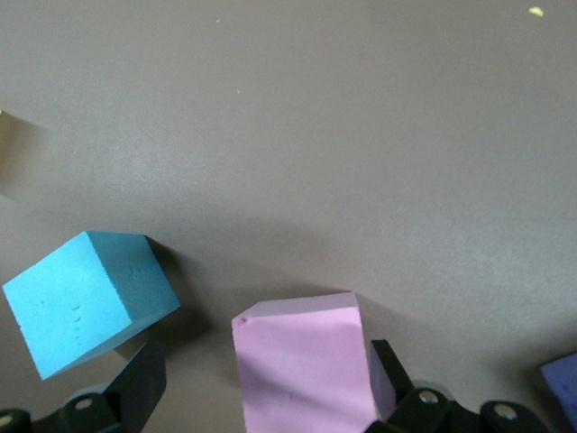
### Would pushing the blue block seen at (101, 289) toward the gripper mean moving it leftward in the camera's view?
No.

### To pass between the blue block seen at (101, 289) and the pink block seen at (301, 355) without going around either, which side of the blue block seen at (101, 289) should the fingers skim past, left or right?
Right.

